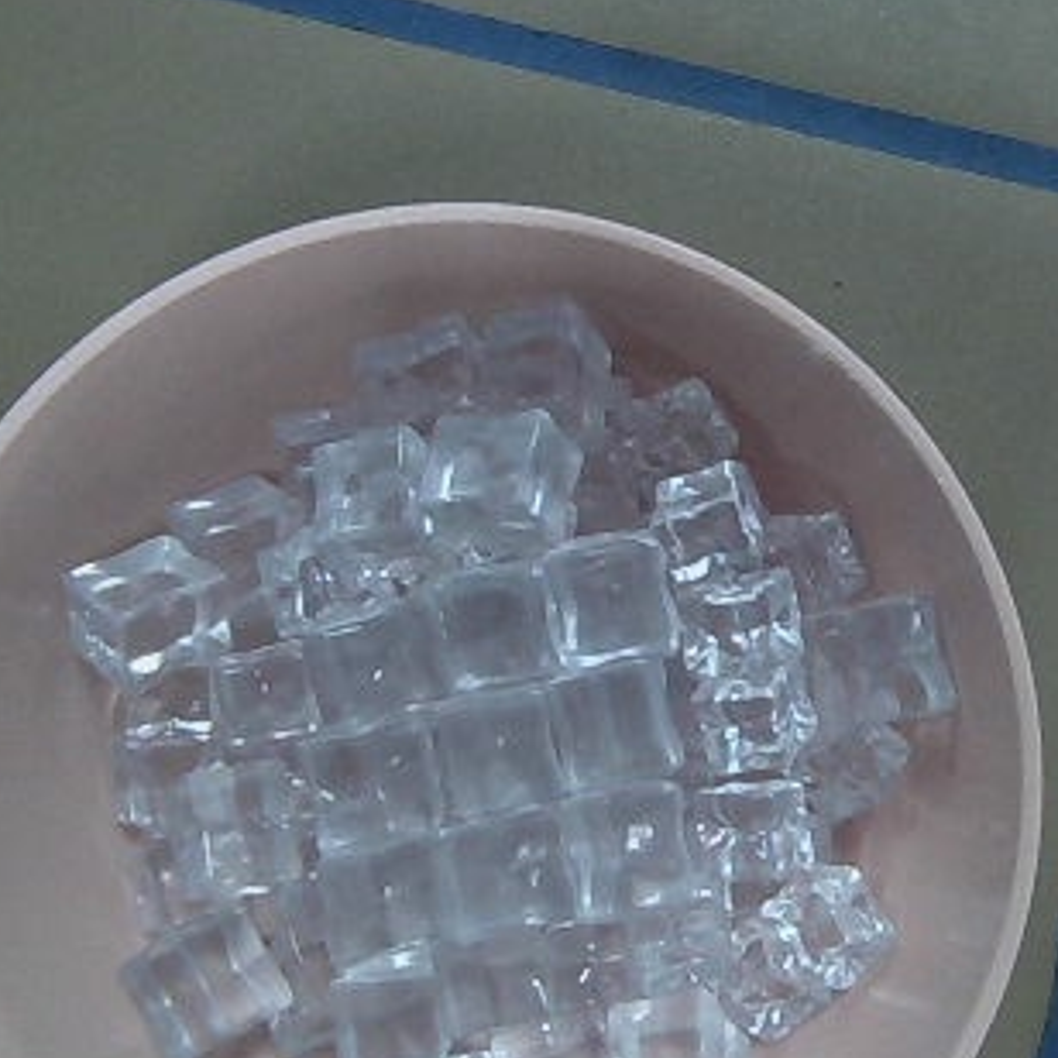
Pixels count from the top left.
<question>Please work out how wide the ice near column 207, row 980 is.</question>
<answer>2.7cm</answer>
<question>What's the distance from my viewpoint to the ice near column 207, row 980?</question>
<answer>32.3cm</answer>
